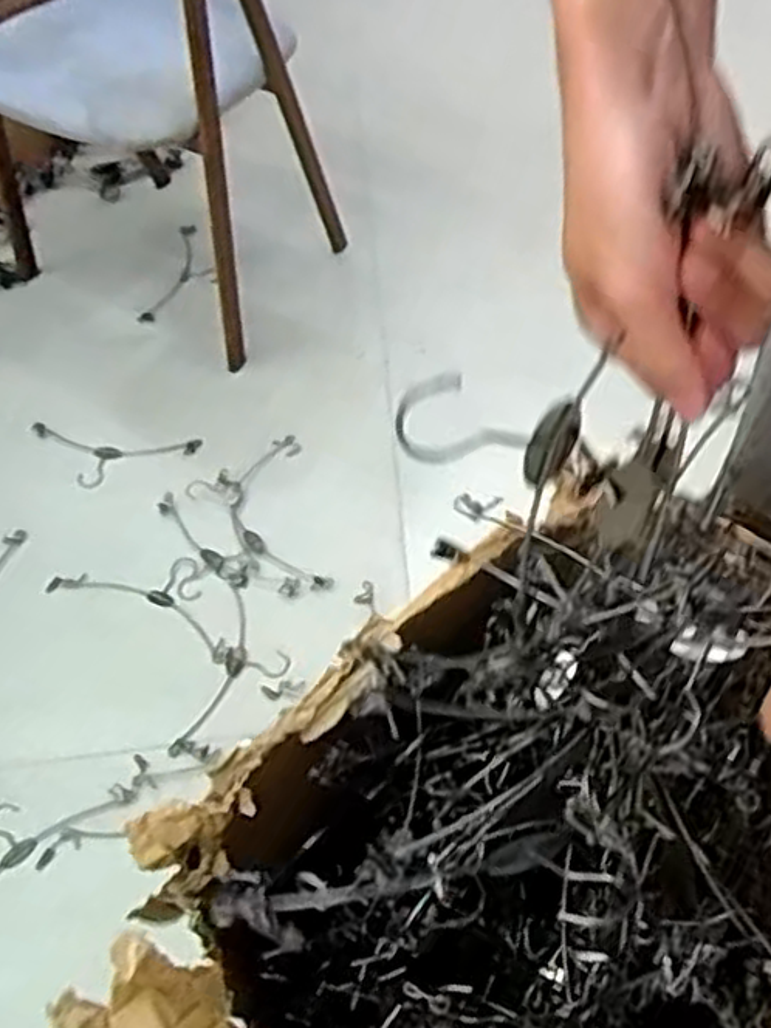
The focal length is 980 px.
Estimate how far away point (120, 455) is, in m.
1.508
